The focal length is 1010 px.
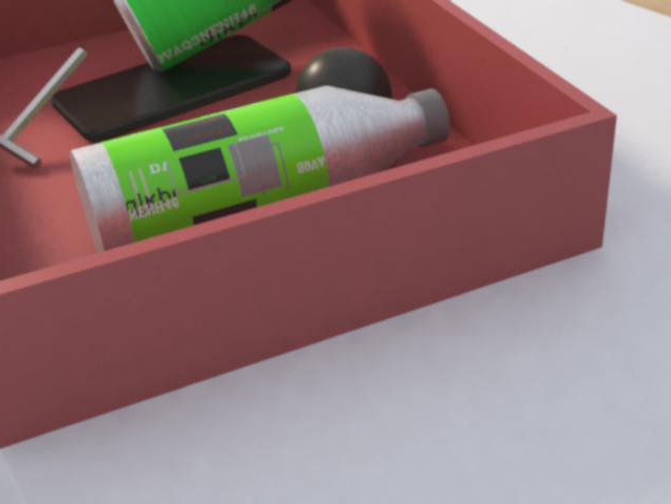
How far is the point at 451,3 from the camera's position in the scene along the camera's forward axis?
582 mm

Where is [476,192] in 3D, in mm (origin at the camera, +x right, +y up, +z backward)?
(64, 27, -455)

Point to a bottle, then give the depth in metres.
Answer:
(246, 159), 0.497 metres

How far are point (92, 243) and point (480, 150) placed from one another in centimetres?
21.6

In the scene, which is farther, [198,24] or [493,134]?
[198,24]

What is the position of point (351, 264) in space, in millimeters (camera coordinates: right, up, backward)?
(7, -5, -447)

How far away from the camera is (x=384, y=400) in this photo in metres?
0.431

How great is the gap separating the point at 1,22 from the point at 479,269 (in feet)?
1.392

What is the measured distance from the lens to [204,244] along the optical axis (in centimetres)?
41.0

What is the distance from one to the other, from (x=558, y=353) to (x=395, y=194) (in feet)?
0.333

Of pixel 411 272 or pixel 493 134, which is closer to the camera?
pixel 411 272

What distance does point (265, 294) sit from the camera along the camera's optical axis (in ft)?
1.432

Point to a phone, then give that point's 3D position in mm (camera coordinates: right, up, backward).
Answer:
[168, 88], at (-109, 106, -659)

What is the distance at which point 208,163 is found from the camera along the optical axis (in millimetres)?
492

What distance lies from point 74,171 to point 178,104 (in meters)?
0.143

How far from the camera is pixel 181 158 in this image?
19.29 inches

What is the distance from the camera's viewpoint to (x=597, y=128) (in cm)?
46.4

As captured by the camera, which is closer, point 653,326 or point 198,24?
point 653,326

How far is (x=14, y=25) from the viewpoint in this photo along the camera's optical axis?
2.381 ft

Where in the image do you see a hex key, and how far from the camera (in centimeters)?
(15, 130), 60.6 centimeters
